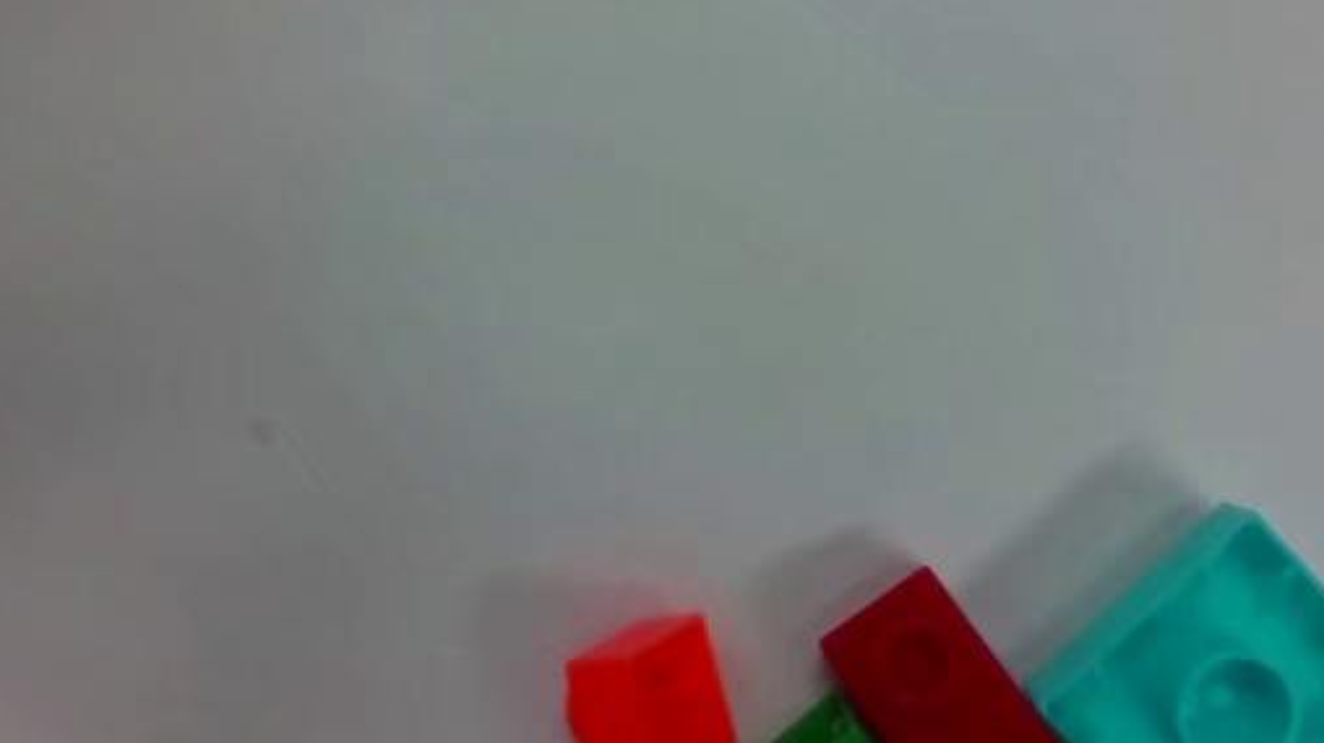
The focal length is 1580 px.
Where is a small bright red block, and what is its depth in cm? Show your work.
Pixel: (647, 694)
Edge pixels: (573, 729), (724, 688)
Size in the image = √((724 − 573)² + (729 − 688)²) = 156 px
Physical size ≈ 1.8 cm
Depth = focal length × physical size / size in the image = 1580 × 1.8 / 156 = 18.2 cm
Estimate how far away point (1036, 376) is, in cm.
18.5
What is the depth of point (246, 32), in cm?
18.9
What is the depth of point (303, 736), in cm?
18.9
